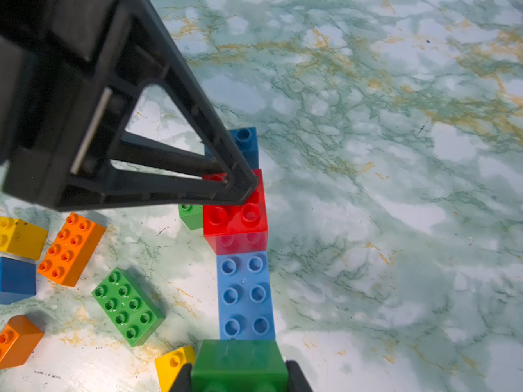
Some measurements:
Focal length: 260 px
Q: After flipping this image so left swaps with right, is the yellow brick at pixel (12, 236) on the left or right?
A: right
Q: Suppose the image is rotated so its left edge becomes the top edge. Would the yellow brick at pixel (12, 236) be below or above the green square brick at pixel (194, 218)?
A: above
